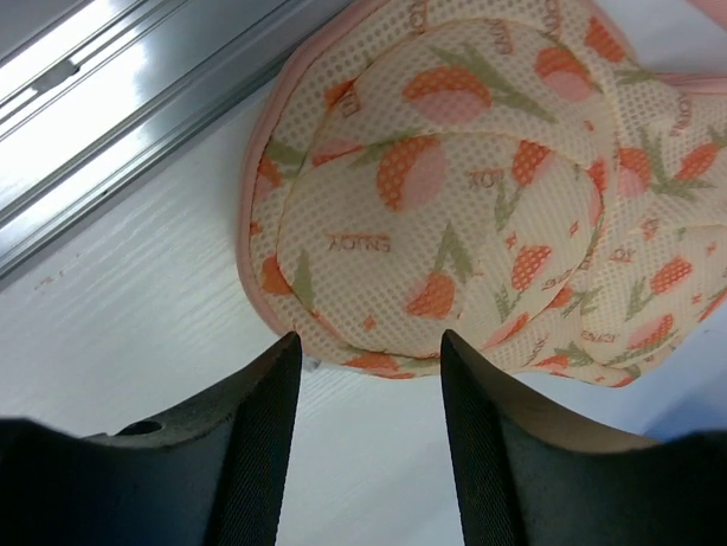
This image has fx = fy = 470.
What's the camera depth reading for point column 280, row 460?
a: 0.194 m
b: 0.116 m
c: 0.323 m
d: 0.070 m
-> b
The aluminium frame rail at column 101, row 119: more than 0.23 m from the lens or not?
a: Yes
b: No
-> b
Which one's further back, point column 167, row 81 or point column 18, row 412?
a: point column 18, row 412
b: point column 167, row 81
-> a
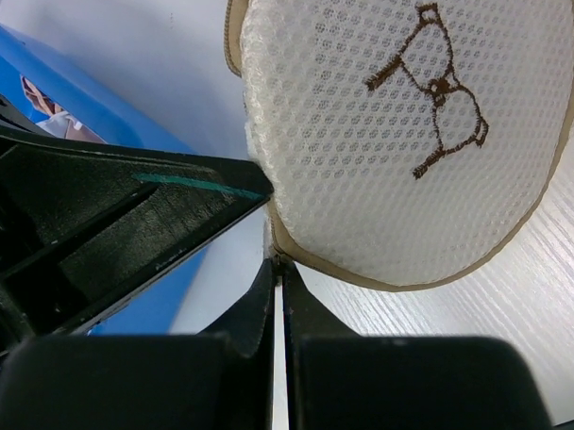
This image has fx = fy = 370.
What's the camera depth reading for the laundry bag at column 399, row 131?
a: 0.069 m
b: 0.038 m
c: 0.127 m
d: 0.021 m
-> c
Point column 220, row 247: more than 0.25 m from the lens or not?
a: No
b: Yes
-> b
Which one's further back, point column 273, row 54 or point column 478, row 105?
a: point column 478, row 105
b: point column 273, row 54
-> a
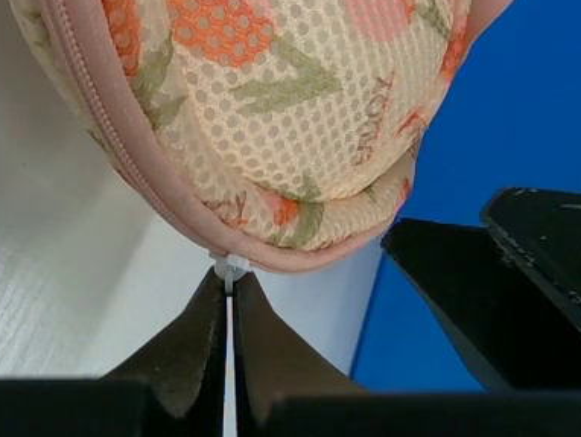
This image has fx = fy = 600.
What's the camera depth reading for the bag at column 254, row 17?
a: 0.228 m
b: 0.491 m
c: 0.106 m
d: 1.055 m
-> c
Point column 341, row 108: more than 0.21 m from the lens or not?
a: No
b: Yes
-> a
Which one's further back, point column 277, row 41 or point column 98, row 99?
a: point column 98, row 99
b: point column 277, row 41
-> b
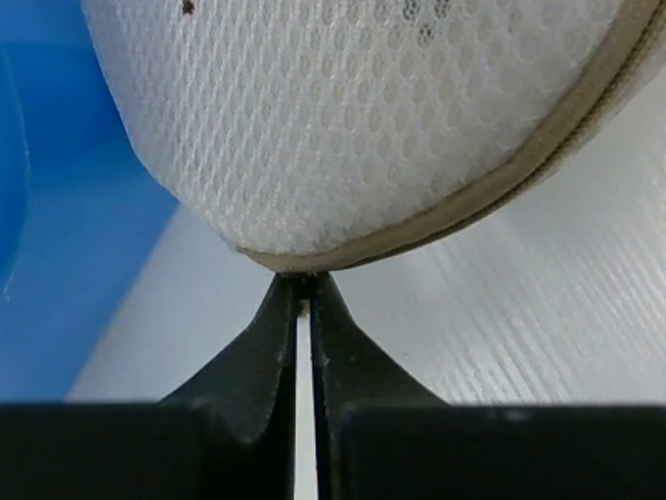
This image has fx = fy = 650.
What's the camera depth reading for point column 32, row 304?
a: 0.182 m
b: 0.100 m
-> a
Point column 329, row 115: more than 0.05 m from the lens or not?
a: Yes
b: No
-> a
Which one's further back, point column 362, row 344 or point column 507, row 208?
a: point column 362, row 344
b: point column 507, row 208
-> b
